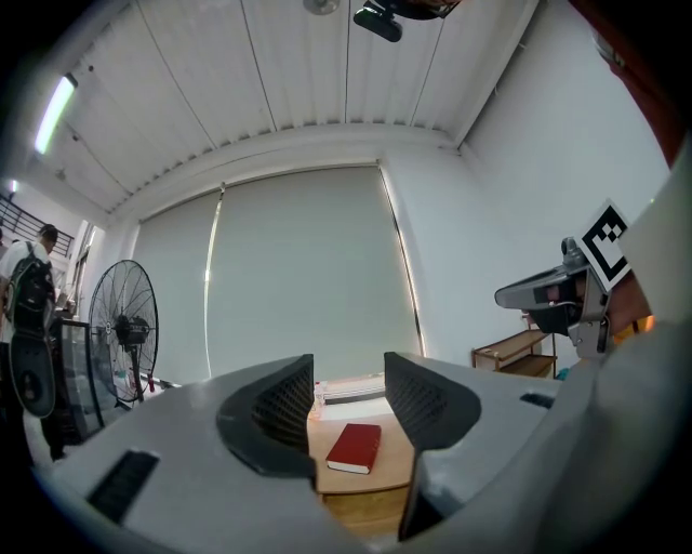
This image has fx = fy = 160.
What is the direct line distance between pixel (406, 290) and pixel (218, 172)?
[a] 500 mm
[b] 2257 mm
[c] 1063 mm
[b] 2257 mm
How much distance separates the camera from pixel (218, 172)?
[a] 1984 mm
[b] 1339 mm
[b] 1339 mm
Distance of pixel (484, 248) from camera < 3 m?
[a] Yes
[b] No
[a] Yes
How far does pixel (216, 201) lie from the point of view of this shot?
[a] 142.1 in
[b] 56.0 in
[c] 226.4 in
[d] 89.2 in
[b] 56.0 in
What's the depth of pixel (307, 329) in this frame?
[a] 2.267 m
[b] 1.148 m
[b] 1.148 m
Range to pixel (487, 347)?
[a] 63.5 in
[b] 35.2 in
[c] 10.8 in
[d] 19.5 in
[b] 35.2 in
